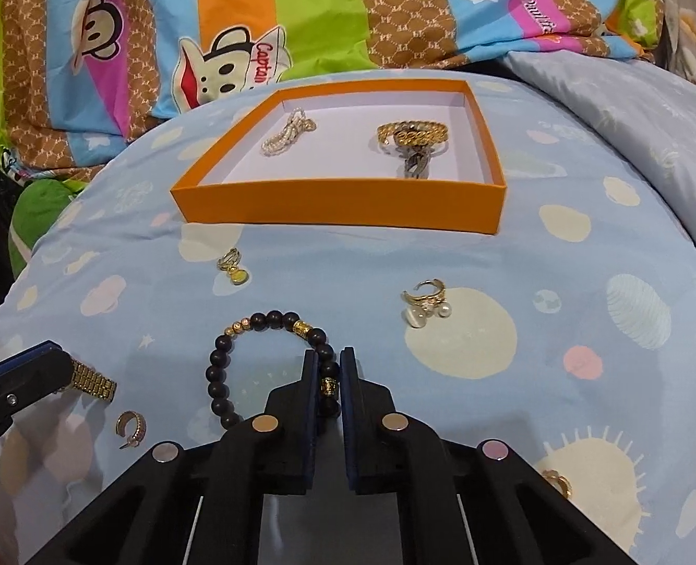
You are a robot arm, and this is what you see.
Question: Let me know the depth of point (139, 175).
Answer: 30.3 cm

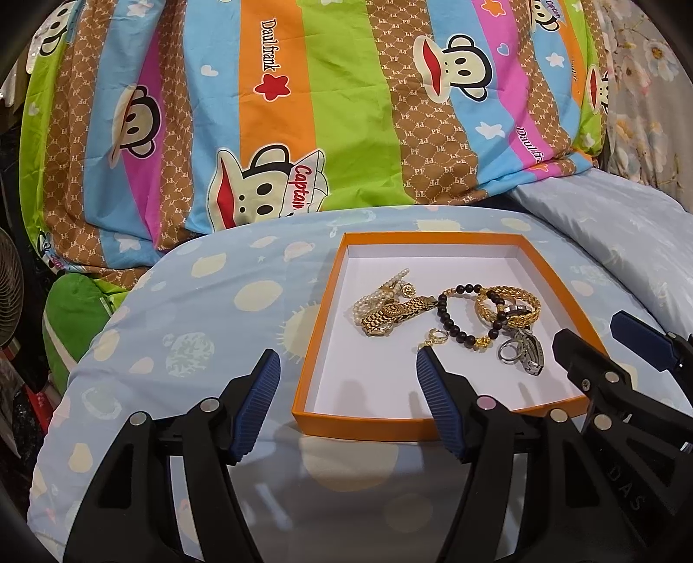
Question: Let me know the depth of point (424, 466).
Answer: 11.5 cm

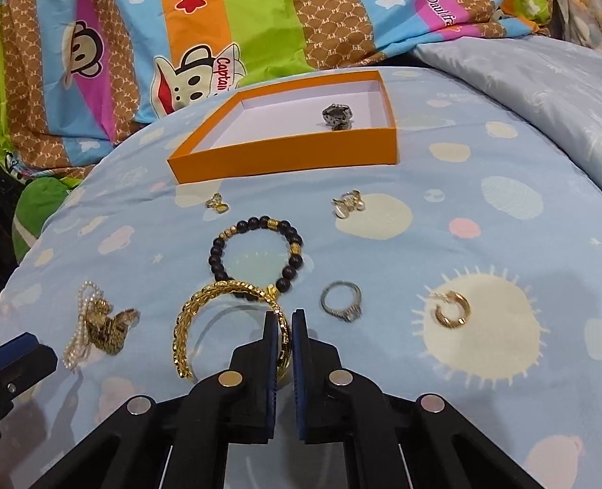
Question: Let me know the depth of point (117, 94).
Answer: 56.7 cm

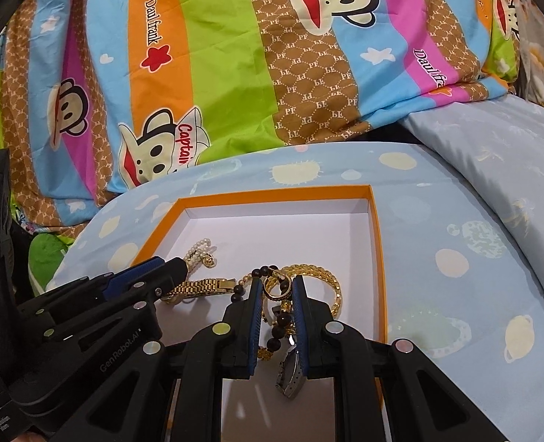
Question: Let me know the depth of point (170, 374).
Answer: 6.0 cm

